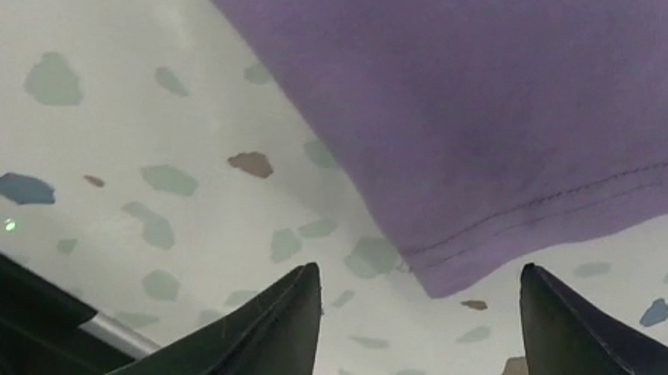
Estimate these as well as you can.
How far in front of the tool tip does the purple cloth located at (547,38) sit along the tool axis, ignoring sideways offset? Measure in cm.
2.6
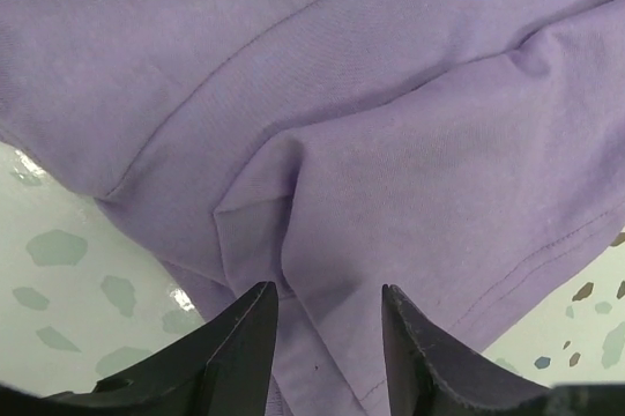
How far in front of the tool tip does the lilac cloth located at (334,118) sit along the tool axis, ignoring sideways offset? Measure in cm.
4.8
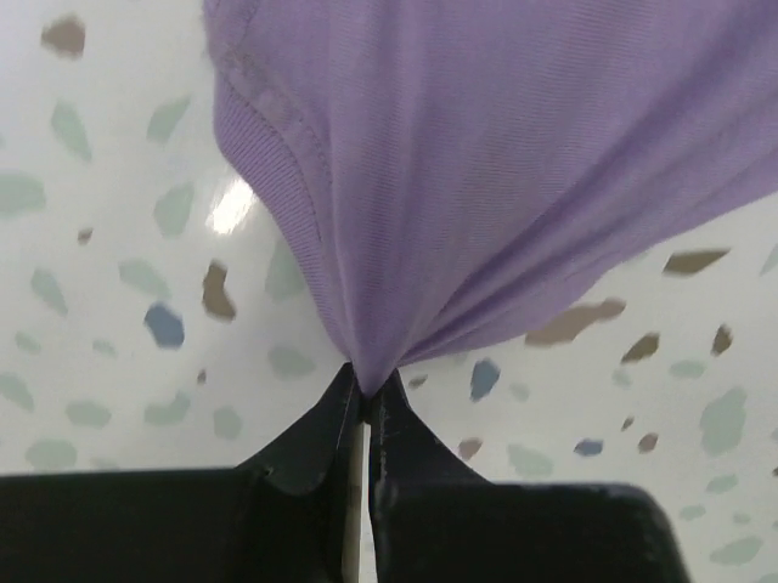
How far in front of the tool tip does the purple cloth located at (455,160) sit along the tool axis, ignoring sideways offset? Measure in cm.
3.2
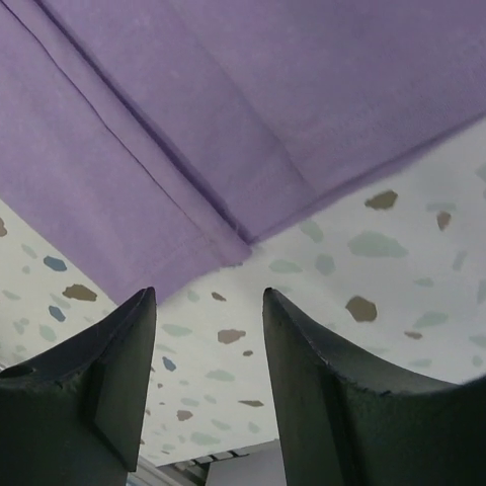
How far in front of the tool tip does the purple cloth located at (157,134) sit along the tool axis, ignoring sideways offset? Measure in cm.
6.7
